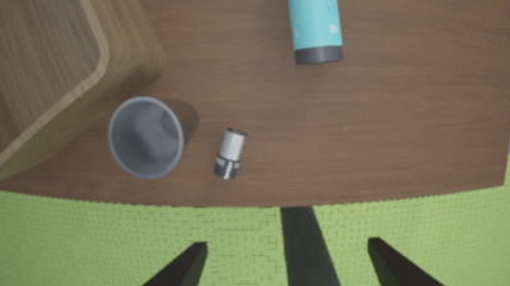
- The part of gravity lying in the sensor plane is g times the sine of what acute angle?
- 12 degrees
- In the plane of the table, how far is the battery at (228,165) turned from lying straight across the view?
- 73 degrees
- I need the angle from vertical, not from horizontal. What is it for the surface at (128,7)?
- 0 degrees
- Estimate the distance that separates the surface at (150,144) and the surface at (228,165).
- 8.4 centimetres
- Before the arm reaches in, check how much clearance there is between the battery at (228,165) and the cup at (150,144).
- 2.9 centimetres
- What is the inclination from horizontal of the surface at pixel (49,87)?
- 0 degrees
